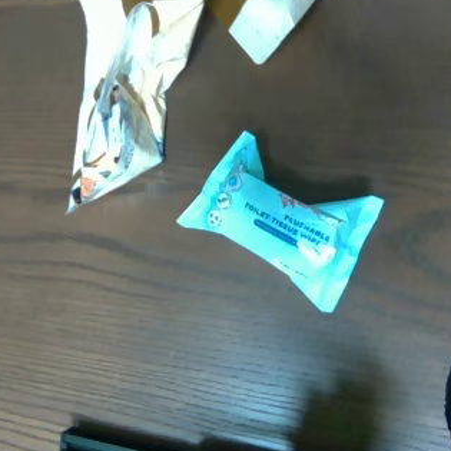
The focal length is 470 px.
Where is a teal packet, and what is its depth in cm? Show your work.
Position in the image: (305, 236)
Endpoints: (213, 171), (356, 258)
Apparent size = √((356 − 213)² + (258 − 171)²) = 167 px
Actual size ≈ 11.6 cm
Depth = focal length × actual size ÷ apparent size = 470 × 11.6 ÷ 167 = 32.6 cm
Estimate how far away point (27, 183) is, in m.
0.436
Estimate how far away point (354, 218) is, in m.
0.307
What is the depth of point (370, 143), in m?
0.348
